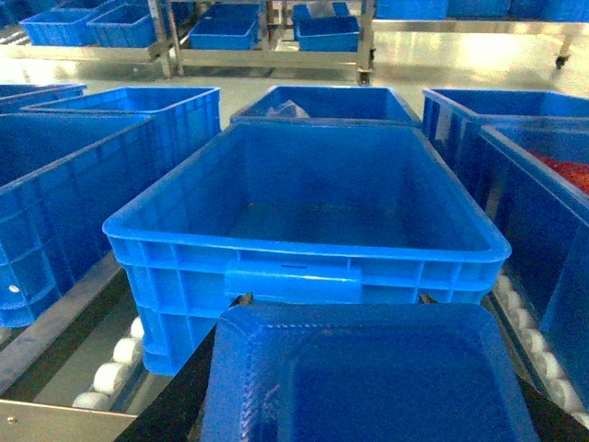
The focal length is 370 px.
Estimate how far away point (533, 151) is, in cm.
63.7
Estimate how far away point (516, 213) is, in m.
0.505
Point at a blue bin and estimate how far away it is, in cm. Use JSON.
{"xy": [326, 215], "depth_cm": 67.6}
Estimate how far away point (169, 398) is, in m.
0.064
